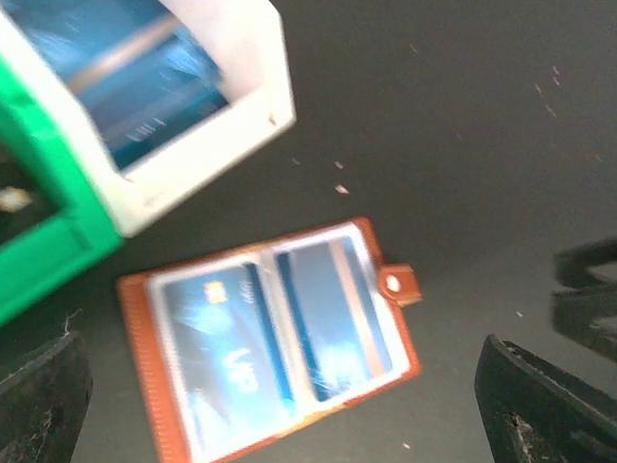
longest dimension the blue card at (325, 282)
83 mm
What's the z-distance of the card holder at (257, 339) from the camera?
226 mm
